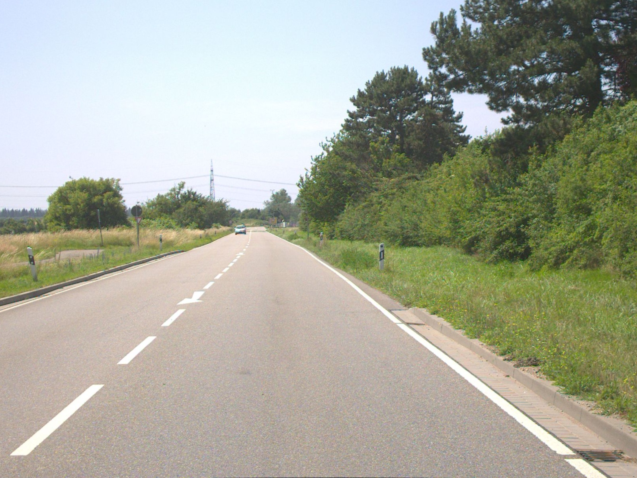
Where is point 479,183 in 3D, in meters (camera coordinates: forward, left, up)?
(49.68, -5.87, 2.00)

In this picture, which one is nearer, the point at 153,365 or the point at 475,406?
the point at 475,406

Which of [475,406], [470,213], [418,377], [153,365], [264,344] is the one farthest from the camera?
[470,213]

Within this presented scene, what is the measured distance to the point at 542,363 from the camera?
43.8 ft

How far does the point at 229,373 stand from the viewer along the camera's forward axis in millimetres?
14184

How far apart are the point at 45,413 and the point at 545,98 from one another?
3466 cm

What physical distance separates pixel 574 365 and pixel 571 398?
1.20 m

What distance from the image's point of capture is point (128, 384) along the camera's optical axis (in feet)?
43.5

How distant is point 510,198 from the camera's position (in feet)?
129

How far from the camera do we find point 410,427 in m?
10.4

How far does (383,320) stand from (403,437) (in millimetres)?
12140

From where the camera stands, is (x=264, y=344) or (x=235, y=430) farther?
(x=264, y=344)

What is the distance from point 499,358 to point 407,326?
5508mm

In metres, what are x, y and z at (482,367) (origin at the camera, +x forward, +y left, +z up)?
(14.66, -1.76, -1.38)

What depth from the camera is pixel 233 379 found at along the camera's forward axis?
537 inches

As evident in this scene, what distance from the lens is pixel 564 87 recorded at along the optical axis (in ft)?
134

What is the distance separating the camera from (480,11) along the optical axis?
44.5m

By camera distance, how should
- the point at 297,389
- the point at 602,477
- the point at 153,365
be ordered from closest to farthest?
the point at 602,477 → the point at 297,389 → the point at 153,365

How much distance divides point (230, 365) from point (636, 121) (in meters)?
24.7

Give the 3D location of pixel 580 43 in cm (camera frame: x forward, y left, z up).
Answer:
(4076, -783, 580)

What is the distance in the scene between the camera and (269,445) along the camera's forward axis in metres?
9.58

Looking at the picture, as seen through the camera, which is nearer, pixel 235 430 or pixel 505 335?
pixel 235 430

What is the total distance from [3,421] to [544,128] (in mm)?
31506
